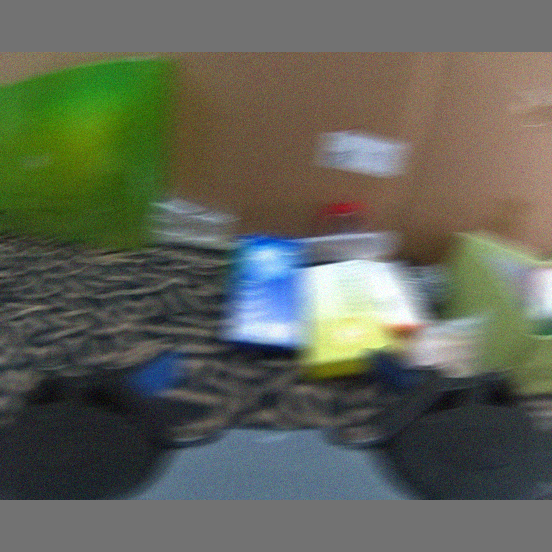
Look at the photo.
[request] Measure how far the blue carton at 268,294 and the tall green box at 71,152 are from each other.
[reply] 24.4 cm.
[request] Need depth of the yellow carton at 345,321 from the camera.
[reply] 22.5 cm.
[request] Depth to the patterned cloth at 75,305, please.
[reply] 22.2 cm.
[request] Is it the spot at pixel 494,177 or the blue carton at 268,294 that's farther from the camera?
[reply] The spot at pixel 494,177.
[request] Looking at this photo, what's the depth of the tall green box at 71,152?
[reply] 22.4 cm.
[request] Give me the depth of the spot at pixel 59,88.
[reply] 17.9 cm.
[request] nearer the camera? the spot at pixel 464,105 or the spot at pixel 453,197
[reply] The spot at pixel 464,105.
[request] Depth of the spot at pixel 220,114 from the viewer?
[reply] 27.2 cm.
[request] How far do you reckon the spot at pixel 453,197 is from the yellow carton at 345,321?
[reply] 22.5 cm.
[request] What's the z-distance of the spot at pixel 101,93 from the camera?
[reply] 19.1 cm.
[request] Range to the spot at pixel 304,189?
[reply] 31.7 cm.
